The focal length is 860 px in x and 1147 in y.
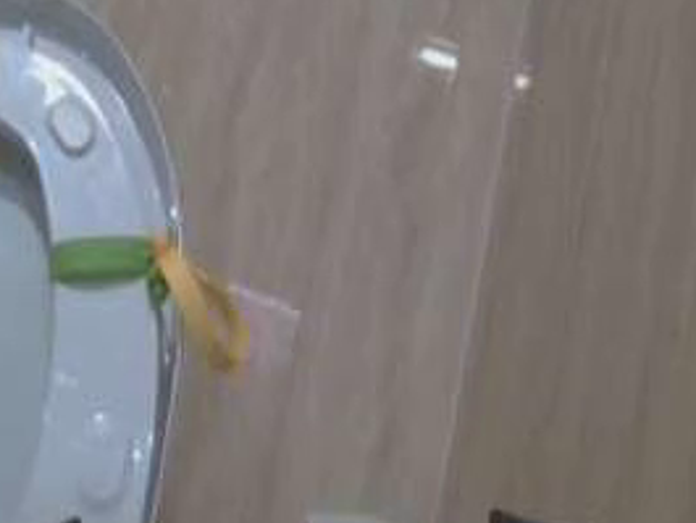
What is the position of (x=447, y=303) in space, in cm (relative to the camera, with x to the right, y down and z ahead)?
(10.5, 3.5, 94.2)

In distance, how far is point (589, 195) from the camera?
71.0 centimetres

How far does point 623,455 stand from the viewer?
0.558m

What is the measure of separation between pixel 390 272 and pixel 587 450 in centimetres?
36.0

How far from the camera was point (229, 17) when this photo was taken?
95.8cm

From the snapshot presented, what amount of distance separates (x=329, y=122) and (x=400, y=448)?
0.280 metres

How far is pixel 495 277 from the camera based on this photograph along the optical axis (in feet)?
2.958

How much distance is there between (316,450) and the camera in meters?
0.901

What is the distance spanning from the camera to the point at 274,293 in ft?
3.027

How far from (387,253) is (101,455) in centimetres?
45.3

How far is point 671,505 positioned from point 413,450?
433 millimetres

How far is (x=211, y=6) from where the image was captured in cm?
95.6

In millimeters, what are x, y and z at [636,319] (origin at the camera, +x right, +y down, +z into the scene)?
(189, 29, 584)

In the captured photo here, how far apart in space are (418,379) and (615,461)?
0.370 m

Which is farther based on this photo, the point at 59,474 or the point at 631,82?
the point at 631,82

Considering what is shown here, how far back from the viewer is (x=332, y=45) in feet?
3.183

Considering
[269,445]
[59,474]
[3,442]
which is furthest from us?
[269,445]

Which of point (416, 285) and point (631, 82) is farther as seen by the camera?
point (416, 285)

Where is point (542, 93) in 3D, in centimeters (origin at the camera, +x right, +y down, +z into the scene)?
(19.5, -12.9, 89.7)

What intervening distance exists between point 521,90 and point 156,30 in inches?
16.19

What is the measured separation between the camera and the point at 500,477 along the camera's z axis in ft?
2.523

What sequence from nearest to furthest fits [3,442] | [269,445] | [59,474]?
[59,474] → [3,442] → [269,445]

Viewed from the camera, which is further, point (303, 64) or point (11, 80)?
point (303, 64)
